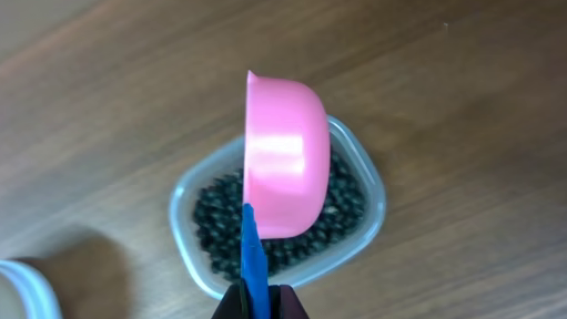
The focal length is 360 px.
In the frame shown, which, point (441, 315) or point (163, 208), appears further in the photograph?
point (163, 208)

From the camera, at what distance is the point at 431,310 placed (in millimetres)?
305

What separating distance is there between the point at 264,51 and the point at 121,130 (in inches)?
7.20

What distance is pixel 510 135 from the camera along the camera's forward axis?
0.328 m

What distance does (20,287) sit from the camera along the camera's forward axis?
32.8cm

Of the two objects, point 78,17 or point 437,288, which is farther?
point 78,17

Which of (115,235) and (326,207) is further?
(115,235)

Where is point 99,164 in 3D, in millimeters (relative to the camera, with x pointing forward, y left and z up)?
(392, 207, -6)

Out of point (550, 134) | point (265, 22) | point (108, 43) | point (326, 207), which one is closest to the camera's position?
point (326, 207)

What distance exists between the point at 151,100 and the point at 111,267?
18.7cm

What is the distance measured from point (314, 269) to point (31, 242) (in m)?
0.329

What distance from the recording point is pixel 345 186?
0.965 feet

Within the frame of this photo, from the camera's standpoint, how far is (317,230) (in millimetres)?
297

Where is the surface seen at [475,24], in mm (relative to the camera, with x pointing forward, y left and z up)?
(359, -184, 129)

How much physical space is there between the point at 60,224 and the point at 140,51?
0.218 metres

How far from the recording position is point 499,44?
0.350m

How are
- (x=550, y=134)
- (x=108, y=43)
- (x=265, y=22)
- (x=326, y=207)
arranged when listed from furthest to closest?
(x=108, y=43)
(x=265, y=22)
(x=550, y=134)
(x=326, y=207)

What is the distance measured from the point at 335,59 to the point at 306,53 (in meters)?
0.031

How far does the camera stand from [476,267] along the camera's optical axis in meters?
0.307

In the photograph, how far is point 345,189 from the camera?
11.57 inches

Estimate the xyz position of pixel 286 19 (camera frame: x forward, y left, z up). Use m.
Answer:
(0.397, -0.003, 0.153)

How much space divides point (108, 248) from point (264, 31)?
0.944 ft

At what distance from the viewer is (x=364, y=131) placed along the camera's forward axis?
0.351 m
